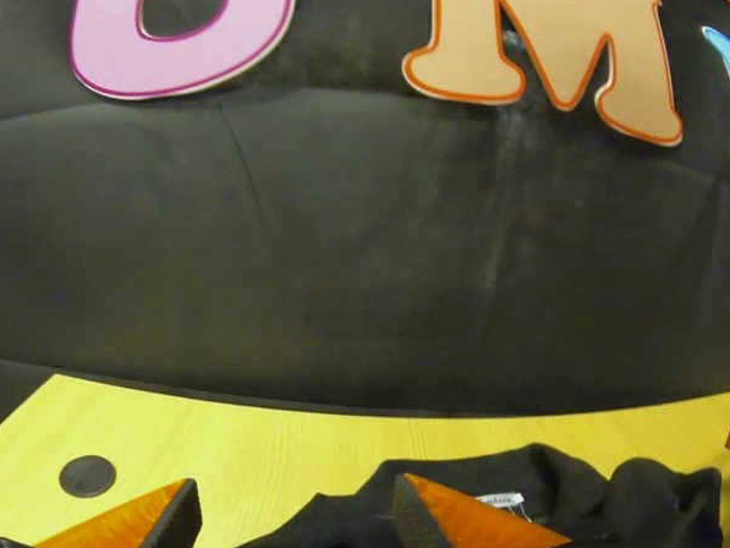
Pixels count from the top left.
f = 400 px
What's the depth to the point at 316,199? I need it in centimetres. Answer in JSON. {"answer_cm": 33.7}
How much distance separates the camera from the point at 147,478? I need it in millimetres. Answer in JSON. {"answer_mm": 226}
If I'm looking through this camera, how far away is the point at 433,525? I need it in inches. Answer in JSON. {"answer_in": 3.8}
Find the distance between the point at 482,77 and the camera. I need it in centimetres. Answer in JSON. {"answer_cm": 30.1}
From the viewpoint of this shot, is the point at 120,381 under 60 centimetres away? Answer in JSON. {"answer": true}
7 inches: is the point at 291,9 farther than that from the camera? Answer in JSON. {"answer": true}
